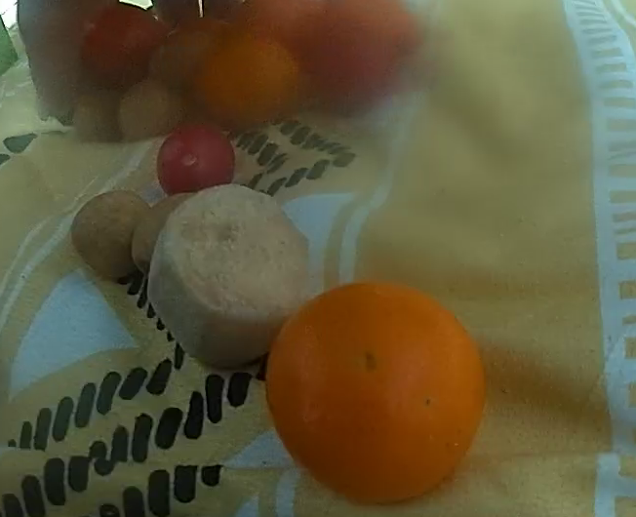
The tan chunk at 226,275 appears at a camera distance of 12 cm.
The camera's distance to the red tomato at 195,159 comes out to 17 cm.
Seen from the camera, the spot at pixel 587,1 lies at a depth of 22 cm.
Of the spot at pixel 34,417 and the spot at pixel 388,456, the shallower in depth is the spot at pixel 388,456.
